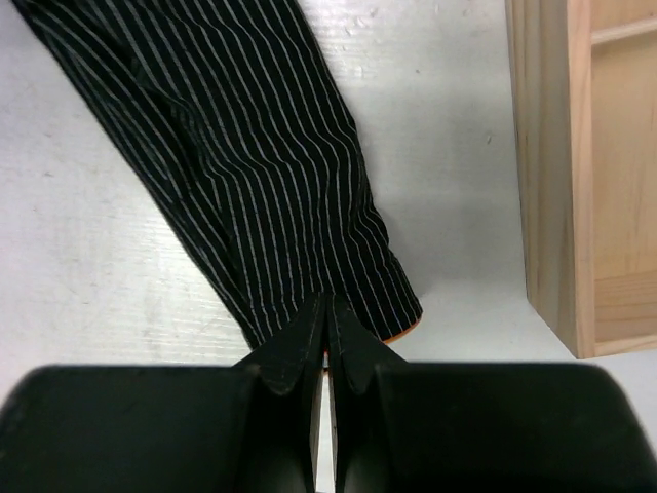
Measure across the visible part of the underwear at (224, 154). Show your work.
Physical size ≈ 9.7 cm
Edge pixels: (156, 202), (333, 79)
Apparent size = sqrt((333 - 156)^2 + (202 - 79)^2) = 216 px
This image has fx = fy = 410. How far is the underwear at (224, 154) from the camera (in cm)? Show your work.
Distance from the camera = focal length * physical size / apparent size = 410 * 9.7 / 216 = 18.4 cm
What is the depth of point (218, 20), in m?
0.162
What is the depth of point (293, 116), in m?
0.173
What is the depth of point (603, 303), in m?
0.174
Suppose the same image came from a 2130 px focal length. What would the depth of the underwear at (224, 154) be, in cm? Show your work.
Distance from the camera = focal length * physical size / apparent size = 2130 * 9.7 / 216 = 95.7 cm
